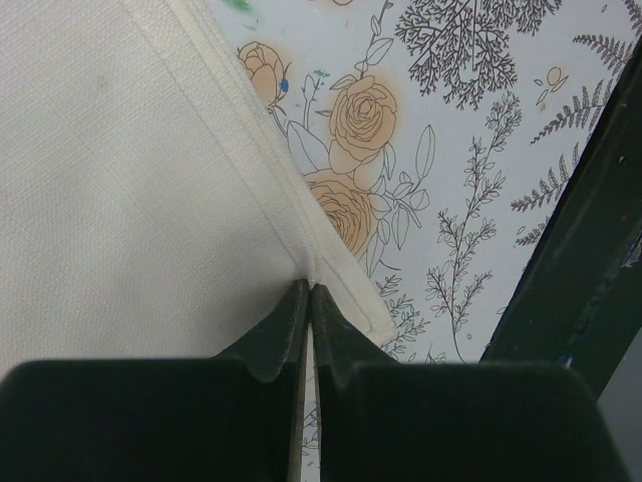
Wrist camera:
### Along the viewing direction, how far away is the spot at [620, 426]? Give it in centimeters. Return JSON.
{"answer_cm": 29.5}

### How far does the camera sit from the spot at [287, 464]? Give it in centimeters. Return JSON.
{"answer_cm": 7.1}

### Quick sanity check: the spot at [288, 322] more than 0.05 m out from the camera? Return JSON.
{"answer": true}

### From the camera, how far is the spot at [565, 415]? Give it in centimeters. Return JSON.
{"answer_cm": 3.1}

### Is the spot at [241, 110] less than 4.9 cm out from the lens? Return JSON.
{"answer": false}

